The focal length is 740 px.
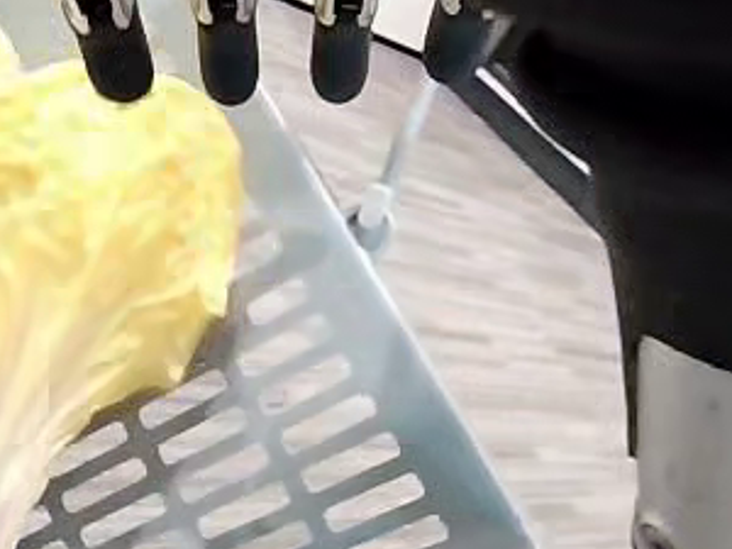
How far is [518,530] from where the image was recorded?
8.92 inches

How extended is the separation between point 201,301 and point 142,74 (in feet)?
0.28

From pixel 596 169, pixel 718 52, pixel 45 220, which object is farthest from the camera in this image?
pixel 45 220

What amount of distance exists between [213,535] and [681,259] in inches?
8.01

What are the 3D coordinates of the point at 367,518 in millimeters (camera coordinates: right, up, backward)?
(0, -78, -238)

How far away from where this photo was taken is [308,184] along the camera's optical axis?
0.756ft

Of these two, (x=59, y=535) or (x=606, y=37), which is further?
(x=59, y=535)

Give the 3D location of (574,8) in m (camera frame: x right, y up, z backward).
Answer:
(0.017, 0.022, -0.062)

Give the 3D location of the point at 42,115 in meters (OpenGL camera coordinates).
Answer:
(-0.092, 0.045, -0.202)

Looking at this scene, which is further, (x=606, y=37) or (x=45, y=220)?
(x=45, y=220)

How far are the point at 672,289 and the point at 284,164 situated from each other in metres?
0.15

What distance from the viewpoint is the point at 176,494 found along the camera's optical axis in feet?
0.82

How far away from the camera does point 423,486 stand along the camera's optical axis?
23.3 centimetres

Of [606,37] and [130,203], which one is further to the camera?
[130,203]

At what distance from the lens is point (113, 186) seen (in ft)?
0.67

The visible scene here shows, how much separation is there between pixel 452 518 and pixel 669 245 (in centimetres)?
16.4

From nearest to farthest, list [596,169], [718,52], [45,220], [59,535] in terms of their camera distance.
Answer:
[718,52], [596,169], [45,220], [59,535]

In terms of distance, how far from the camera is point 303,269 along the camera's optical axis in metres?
0.23

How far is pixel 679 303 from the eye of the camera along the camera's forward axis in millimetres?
94

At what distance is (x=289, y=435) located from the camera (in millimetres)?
242

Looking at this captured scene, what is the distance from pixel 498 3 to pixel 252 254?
7.10 inches

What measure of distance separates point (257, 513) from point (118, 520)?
52 mm

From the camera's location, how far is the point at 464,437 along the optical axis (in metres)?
0.23
